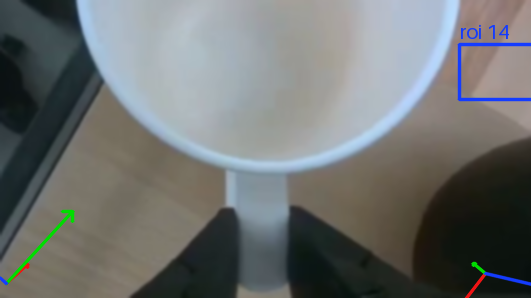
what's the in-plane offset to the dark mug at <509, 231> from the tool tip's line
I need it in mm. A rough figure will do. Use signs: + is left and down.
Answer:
(-73, 5)
